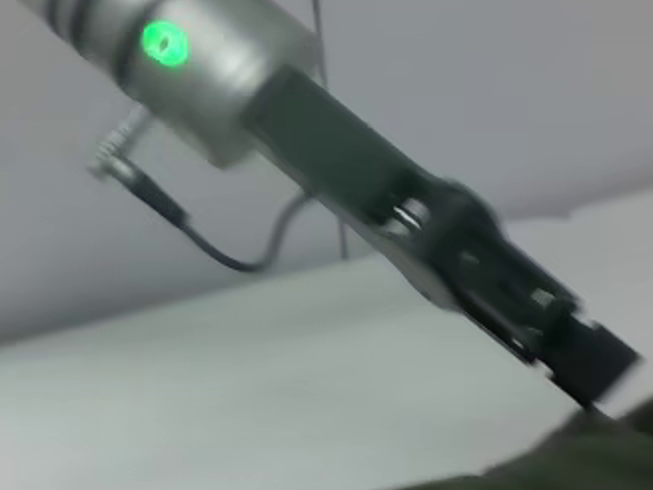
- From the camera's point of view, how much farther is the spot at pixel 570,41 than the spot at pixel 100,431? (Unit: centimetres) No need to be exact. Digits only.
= 27
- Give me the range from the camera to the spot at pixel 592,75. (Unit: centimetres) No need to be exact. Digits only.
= 93
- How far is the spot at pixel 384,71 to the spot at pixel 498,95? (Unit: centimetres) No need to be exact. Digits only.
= 9
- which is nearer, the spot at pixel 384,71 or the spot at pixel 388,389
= spot at pixel 388,389
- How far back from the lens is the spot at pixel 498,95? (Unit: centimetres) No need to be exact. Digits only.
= 90
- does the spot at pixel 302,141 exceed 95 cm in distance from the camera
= no
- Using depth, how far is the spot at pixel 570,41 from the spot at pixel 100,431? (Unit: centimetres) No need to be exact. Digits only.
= 47
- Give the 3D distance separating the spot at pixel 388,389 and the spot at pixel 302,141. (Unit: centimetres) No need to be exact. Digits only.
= 22
